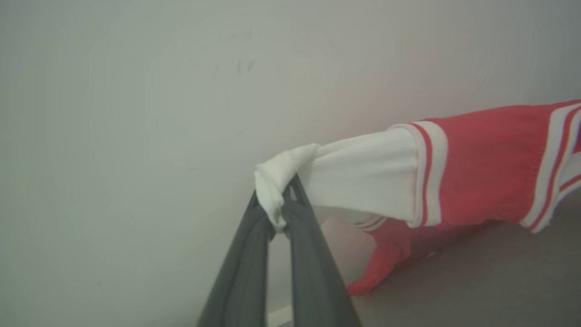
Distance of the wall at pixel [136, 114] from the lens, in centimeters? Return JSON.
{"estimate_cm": 24.8}
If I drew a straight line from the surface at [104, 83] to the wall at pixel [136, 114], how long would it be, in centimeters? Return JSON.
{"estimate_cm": 4.3}
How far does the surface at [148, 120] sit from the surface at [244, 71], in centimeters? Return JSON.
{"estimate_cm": 12.5}
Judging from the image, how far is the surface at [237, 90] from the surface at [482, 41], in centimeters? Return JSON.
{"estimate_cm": 31.9}
